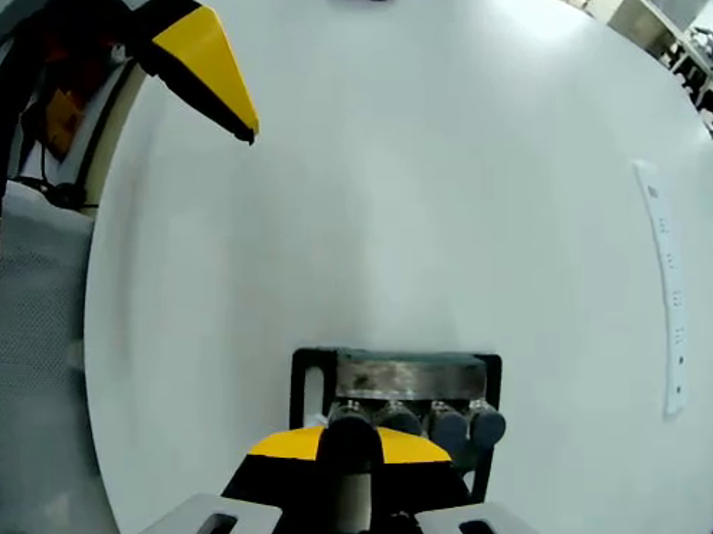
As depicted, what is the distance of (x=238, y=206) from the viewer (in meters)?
0.204

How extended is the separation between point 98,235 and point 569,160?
435 mm

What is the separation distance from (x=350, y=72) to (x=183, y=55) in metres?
0.206

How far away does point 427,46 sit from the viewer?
0.825 ft

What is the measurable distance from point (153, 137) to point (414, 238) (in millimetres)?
249

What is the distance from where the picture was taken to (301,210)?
204mm

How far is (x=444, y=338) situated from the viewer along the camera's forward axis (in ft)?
0.615

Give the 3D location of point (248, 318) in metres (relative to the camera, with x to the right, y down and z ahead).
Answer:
(-0.070, 0.033, 0.187)

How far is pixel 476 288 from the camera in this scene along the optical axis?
19.5cm

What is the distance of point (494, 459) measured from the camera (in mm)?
168

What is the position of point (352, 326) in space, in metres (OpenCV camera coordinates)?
(-0.003, 0.037, 0.188)

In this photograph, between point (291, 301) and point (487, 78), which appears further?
point (487, 78)

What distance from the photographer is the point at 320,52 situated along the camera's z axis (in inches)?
9.61

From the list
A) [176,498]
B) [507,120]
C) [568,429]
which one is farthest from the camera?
[507,120]

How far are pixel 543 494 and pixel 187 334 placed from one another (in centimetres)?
30.1

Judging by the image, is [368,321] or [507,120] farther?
[507,120]

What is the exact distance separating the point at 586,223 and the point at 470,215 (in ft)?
0.398

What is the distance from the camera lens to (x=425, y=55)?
24.7 cm

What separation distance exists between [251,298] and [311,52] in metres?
0.240

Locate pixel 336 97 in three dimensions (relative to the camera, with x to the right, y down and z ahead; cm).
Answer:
(-1.6, -14.4, 22.9)

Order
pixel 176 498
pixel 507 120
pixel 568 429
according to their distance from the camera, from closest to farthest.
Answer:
pixel 176 498
pixel 568 429
pixel 507 120

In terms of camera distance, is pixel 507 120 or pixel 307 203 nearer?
pixel 307 203

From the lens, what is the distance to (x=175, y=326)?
183 mm
